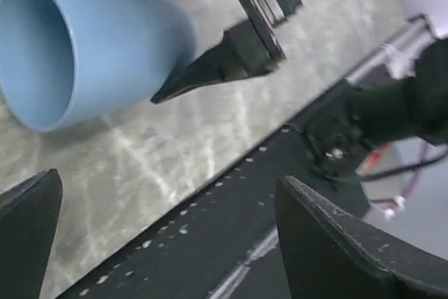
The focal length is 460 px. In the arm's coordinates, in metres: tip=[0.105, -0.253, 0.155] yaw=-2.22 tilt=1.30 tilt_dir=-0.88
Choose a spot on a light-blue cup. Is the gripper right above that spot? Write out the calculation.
Light-blue cup: pixel (81, 50)
Spot straight below the gripper: (14, 223)
Error right in the picture ~ -0.010 m, ignoring height (the point only appears right of the landing spot because of the viewpoint)
Error up in the picture ~ 0.069 m
Picture right, in the arm's axes = (cos(yaw), sin(yaw)) = (cos(-2.22), sin(-2.22)) = (-0.605, -0.797)
Picture up, in the arm's axes = (-sin(yaw), cos(yaw)) = (0.797, -0.605)
Move = error right * picture right + error up * picture up = -0.010 * (-0.605, -0.797) + 0.069 * (0.797, -0.605) = (0.061, -0.034) m
Target = tip + move = (0.105, -0.253) + (0.061, -0.034) = (0.166, -0.287) m
Length of the move = sqrt(0.061**2 + (-0.034)**2) = 0.070 m
Lined up (within 0.02 m)? 0.070 >= 0.02, so no
